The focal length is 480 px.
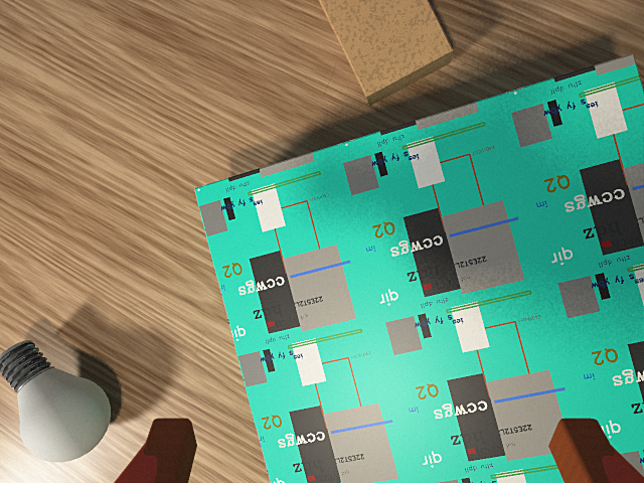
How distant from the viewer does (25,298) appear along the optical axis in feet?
1.136

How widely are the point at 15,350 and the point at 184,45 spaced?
227 mm

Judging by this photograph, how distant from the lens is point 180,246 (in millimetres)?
322

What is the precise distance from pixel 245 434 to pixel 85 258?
0.538 ft

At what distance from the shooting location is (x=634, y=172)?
21.6 cm

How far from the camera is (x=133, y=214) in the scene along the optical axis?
328 millimetres

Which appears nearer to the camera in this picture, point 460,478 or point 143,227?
point 460,478

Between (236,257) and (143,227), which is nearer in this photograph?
(236,257)

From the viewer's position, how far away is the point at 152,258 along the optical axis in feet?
1.070

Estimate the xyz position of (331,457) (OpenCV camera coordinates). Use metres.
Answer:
(0.005, 0.111, 0.247)

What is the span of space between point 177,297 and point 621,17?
314mm

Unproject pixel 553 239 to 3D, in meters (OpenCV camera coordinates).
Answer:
(0.108, -0.001, 0.223)

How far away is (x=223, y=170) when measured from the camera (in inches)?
12.38

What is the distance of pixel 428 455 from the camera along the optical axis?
0.778 ft

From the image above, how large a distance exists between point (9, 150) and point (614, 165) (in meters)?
0.380

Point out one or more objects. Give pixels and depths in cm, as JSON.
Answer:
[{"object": "box", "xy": [445, 288], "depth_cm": 23.3}, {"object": "bulb", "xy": [54, 406], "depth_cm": 29.2}]

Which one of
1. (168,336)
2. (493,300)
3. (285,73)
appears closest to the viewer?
(493,300)

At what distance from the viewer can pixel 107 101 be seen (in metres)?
0.329
